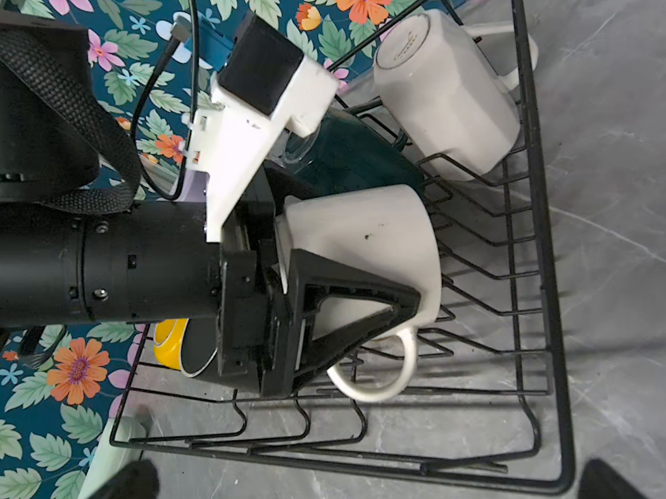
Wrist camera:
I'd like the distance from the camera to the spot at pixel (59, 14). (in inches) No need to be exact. 25
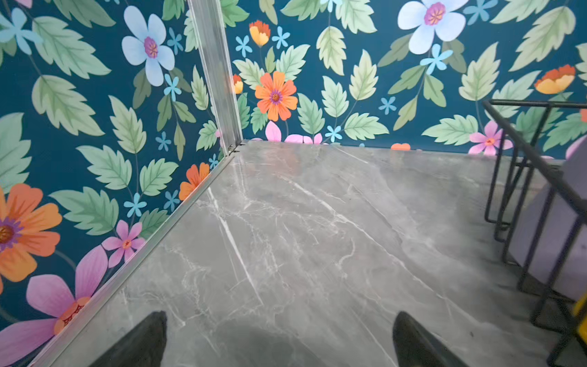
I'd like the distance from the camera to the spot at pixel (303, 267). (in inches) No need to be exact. 9
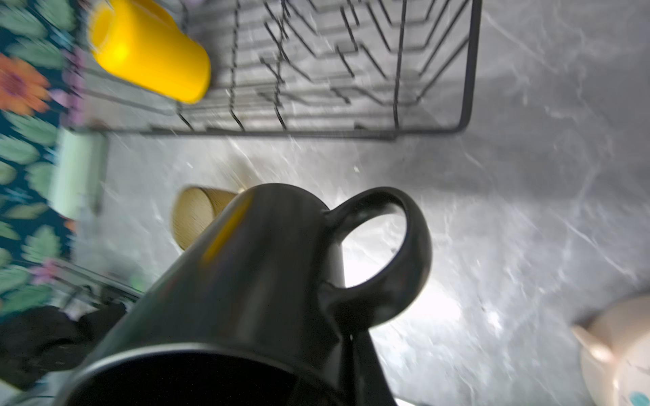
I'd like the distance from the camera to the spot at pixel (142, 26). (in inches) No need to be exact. 10
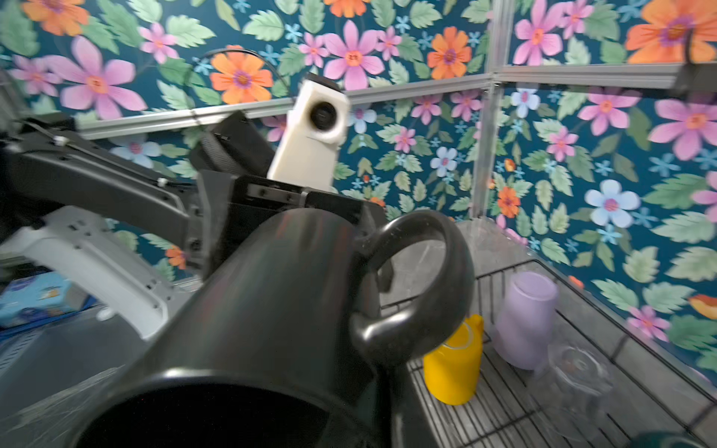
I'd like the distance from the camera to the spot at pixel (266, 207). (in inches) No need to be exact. 8
